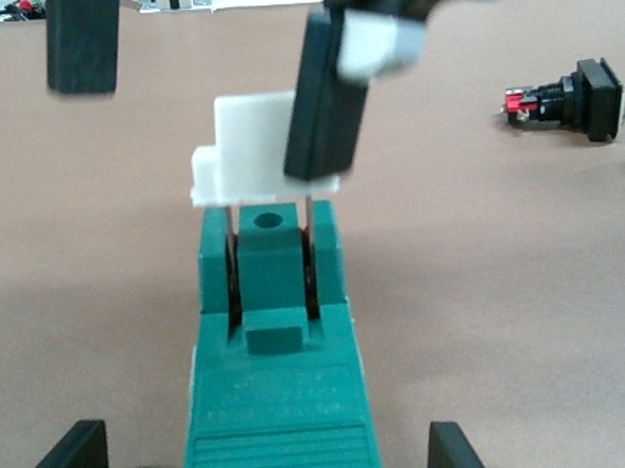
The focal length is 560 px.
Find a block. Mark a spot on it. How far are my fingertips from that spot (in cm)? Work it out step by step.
Where the fingertips would meet: at (267, 454), depth: about 16.4 cm
Block: at (283, 440), depth: about 12.3 cm
Forward = object depth - fingertip depth = 12.3 - 16.4 = -4.1 cm
Right of the fingertips: about 0.6 cm
Down from the fingertips: about -1.9 cm
Straight-line distance = sqrt(forward^2 + right^2 + down^2) = sqrt((-4.1)^2 + 0.6^2 + (-1.9)^2) = 4.6 cm
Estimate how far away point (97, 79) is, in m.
0.164
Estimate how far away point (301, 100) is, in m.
0.138
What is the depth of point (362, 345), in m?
0.190
